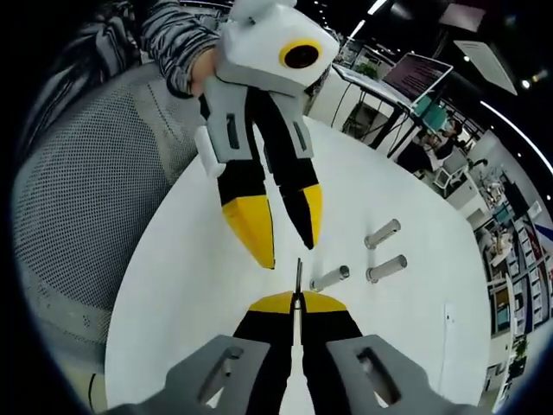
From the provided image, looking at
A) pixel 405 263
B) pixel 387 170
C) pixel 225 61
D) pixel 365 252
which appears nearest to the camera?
pixel 225 61

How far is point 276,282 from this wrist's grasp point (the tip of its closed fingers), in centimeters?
7.8

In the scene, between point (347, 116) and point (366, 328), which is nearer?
point (366, 328)

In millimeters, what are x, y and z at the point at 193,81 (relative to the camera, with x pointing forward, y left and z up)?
(112, 81, 112)

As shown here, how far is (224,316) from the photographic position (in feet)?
0.52

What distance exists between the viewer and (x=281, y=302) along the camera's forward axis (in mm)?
94

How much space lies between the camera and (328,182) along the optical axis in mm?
328

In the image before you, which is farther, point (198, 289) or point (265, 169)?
point (265, 169)

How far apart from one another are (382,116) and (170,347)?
2.32 metres

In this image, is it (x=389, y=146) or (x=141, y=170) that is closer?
(x=141, y=170)

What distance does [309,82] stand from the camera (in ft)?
0.38

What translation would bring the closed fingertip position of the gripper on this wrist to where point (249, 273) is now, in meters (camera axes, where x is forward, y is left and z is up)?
(0.069, 0.047, -0.008)

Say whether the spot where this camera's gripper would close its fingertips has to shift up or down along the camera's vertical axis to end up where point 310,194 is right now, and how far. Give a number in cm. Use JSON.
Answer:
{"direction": "up", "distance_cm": 7.4}

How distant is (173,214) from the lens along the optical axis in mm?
199

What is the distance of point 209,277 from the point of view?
0.581 ft

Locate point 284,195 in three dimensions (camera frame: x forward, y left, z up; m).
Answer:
(0.140, 0.002, 0.012)

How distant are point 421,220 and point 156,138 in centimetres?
58.2

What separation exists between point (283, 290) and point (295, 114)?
0.591ft

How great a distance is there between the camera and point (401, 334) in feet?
0.65

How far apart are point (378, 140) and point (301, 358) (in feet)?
2.77

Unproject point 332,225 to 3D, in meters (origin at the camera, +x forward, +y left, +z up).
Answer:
(0.274, -0.068, -0.021)

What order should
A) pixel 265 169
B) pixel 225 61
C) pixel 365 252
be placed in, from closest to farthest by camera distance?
pixel 225 61, pixel 365 252, pixel 265 169

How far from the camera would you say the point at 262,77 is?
10.0 cm

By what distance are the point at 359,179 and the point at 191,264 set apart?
0.35 meters

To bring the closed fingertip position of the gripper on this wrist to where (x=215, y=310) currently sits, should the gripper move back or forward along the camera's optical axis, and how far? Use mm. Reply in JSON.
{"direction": "forward", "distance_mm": 33}

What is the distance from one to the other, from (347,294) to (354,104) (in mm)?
1906

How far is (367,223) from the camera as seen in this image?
0.997ft
